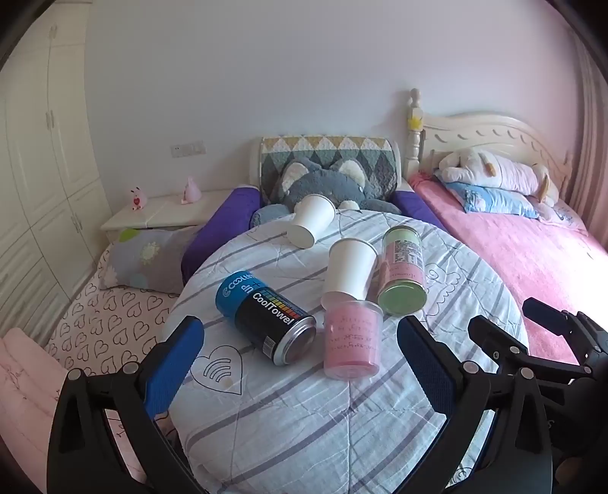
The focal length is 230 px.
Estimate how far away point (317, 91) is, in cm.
101.1
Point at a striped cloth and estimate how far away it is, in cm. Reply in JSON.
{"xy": [258, 426], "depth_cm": 17.6}
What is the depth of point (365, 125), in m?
1.089
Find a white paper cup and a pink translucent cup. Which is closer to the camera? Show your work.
White paper cup: at (315, 211), depth ≈ 41.5 cm
Pink translucent cup: at (353, 323), depth ≈ 21.7 cm
Comparison: 21.7 < 41.5
Closer: pink translucent cup
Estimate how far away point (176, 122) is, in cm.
113.1
